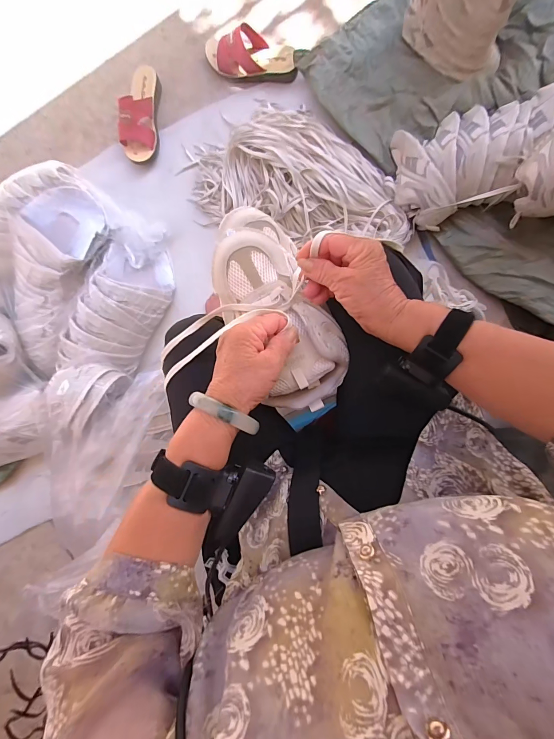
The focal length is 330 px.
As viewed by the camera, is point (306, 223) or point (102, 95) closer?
point (306, 223)

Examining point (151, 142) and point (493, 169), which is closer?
point (493, 169)

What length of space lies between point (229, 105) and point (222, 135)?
68mm

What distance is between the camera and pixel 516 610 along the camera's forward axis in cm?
15.9

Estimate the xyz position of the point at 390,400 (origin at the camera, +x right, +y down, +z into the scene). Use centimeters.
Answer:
(12.7, 3.5, 36.9)

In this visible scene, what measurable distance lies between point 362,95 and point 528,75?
1.181 ft

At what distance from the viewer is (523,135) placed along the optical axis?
0.626 m

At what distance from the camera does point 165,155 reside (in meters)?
0.845

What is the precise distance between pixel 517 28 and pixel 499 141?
0.350m

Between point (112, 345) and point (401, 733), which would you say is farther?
point (112, 345)

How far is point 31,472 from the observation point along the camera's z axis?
0.874 metres

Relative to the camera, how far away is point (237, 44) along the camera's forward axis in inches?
30.17

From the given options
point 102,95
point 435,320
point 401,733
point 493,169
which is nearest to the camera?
point 401,733

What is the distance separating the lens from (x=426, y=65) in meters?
0.777

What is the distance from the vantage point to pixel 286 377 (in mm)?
369

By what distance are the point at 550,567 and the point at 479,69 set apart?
3.300ft

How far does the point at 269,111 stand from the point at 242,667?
3.123 feet

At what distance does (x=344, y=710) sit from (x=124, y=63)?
130.0 cm

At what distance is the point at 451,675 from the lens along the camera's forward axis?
157 mm

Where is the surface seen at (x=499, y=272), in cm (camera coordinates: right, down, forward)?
(49.4, -21.7, 73.6)

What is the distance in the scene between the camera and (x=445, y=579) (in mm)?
186

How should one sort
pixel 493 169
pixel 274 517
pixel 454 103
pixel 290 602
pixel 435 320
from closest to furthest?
pixel 290 602 → pixel 435 320 → pixel 274 517 → pixel 493 169 → pixel 454 103

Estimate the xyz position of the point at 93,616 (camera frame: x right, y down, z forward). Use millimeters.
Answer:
(-124, 166, 223)
